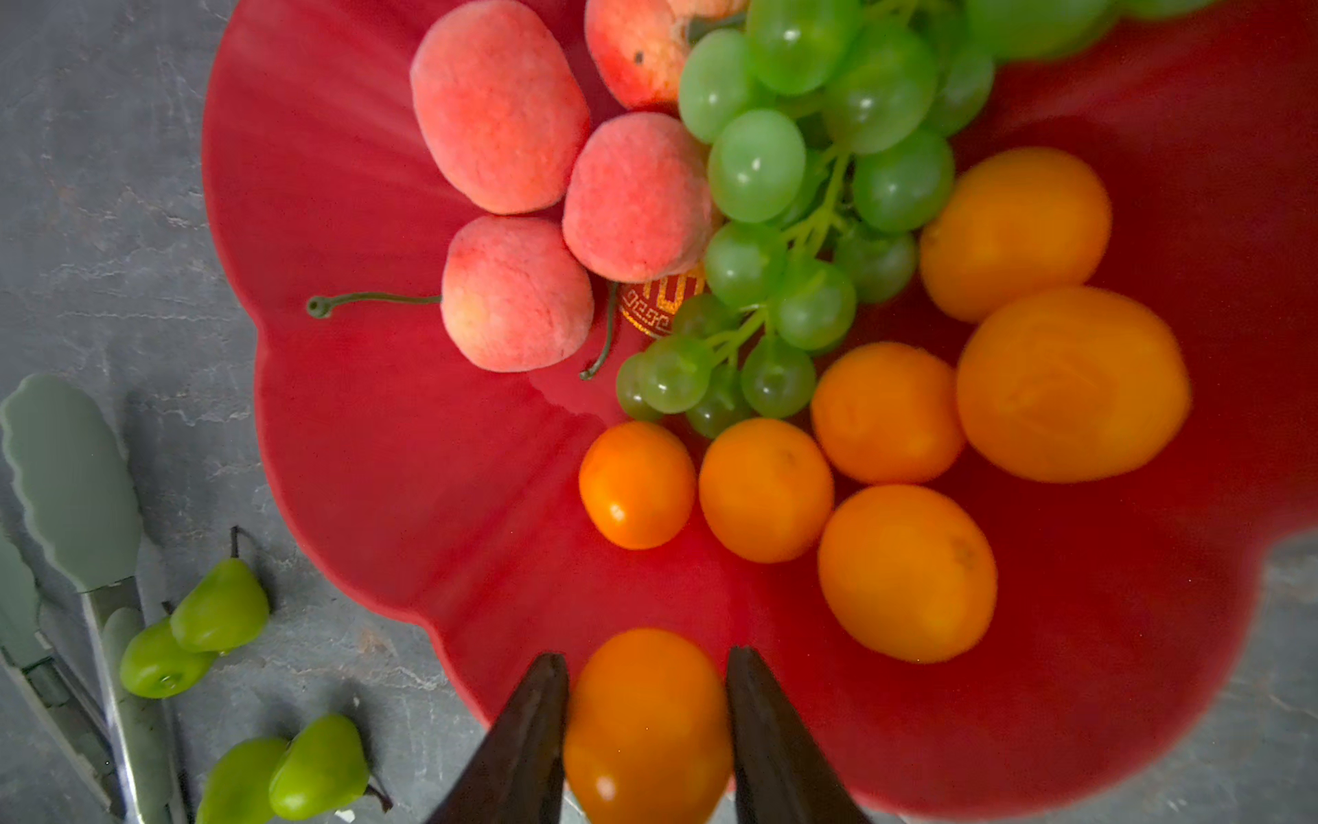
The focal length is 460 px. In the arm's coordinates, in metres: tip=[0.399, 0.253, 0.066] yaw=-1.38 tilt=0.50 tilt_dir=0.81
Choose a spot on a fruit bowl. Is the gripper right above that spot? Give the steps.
Fruit bowl: at (423, 456)
Spot straight below the gripper: (649, 674)
Offset right in the image ≈ -0.082 m
Offset up in the image ≈ 0.034 m
Image right, in the arm's axes = (cos(yaw), sin(yaw)) = (cos(-1.38), sin(-1.38)) = (0.190, -0.982)
Image up, in the arm's axes = (-sin(yaw), cos(yaw)) = (0.982, 0.190)
Move = offset right · image right + offset up · image up = -0.082 · (0.190, -0.982) + 0.034 · (0.982, 0.190) = (0.018, 0.087) m
Goal = tip + move = (0.399, 0.253) + (0.018, 0.087) = (0.417, 0.340) m
Length of the move = √(0.018² + 0.087²) = 0.089 m
Lined up (within 0.02 m)? 0.089 ≥ 0.02, so no
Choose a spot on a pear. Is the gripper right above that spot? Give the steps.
Pear: at (322, 774)
Spot straight below the gripper: (649, 674)
Offset right in the image ≈ -0.142 m
Offset up in the image ≈ -0.086 m
Image right, in the arm's axes = (cos(yaw), sin(yaw)) = (cos(-1.38), sin(-1.38)) = (0.190, -0.982)
Image up, in the arm's axes = (-sin(yaw), cos(yaw)) = (0.982, 0.190)
Move = offset right · image right + offset up · image up = -0.142 · (0.190, -0.982) + (-0.086) · (0.982, 0.190) = (-0.111, 0.123) m
Goal = tip + move = (0.399, 0.253) + (-0.111, 0.123) = (0.288, 0.376) m
Length of the move = √((-0.111)² + 0.123²) = 0.166 m
Lined up (within 0.02 m)? 0.166 ≥ 0.02, so no
